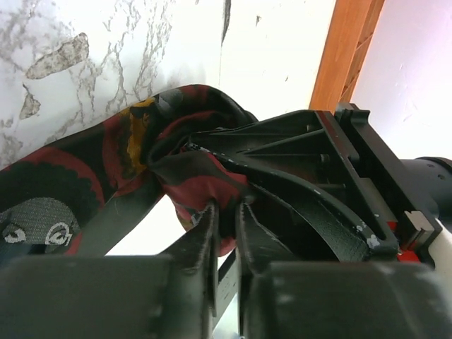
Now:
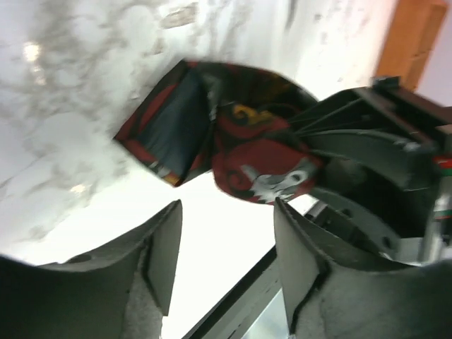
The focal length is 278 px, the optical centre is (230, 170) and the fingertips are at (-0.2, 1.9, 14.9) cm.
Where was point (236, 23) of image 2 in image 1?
[154, 47]
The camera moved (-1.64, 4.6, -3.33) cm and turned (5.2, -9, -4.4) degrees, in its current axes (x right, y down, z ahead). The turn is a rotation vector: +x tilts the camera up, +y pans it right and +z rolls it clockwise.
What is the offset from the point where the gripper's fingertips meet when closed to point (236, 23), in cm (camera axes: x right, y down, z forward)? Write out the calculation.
Same point in image 1: (154, 47)
Lens distortion: small
With the camera's turn undone = (154, 47) rotated by (-5.2, 9, 4.4) degrees = (209, 75)
Parallax in y = 75 - 23 = 52 px
Pixels from centre = 75 - 170 = -95 px
Depth = (focal length * move down - pixels from centre * move ahead) / parallax = (278 * 4.6 - (-95) * (-3.33)) / 52 = (1278.8 - 316.35) / 52 = 962.45 / 52 = 18.5 cm
Right of the camera ≈ 0.5 cm
Down from the camera ≈ -9.9 cm
Offset = (right, down, depth) - fingertips = (0.5, -9.9, 18.5) - (-0.2, 1.9, 14.9) = (0.7, -11.8, 3.6) cm
Is that point where the fingertips would close? no
